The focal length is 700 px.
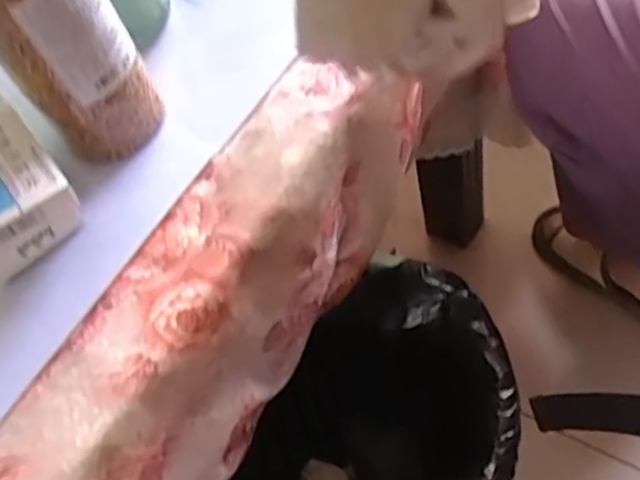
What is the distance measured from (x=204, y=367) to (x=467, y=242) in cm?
55.2

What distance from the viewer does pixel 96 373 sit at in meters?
0.400

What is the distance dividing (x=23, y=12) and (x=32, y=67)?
0.036m

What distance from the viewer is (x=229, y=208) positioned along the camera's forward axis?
0.449 metres

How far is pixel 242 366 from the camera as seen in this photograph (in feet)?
1.507

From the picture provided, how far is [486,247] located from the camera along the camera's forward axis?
35.38 inches

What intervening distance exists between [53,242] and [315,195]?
162 millimetres

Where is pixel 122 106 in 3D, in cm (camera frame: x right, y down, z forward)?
(-12.0, -8.3, 45.4)

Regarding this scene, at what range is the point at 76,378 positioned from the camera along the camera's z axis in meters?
0.402

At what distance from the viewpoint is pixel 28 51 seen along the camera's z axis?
400 millimetres

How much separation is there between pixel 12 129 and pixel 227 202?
0.132 m

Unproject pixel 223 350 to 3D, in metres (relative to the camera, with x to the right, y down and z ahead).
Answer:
(-0.058, 0.069, 0.439)

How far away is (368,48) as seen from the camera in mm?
257

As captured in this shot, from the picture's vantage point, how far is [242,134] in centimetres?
47.1

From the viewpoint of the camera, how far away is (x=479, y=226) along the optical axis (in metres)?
0.898

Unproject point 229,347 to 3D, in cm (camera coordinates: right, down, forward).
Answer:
(-5.4, 6.7, 44.2)
